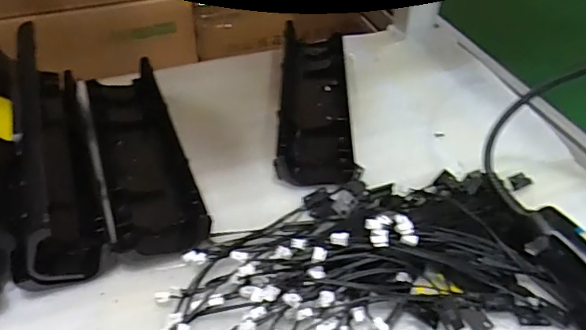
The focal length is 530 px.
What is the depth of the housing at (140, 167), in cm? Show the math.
Edges: (96, 80), (163, 253)
True span: about 16.4 cm
Span in the image = sqrt((163 - 96)^2 + (253 - 80)^2) = 186 px
Depth = focal length * true span / span in the image = 530 * 16.4 / 186 = 46.7 cm
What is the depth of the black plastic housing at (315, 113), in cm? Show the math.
Edges: (332, 35), (320, 185)
True span: about 15.4 cm
Span in the image = sqrt((332 - 320)^2 + (185 - 35)^2) = 150 px
Depth = focal length * true span / span in the image = 530 * 15.4 / 150 = 54.4 cm
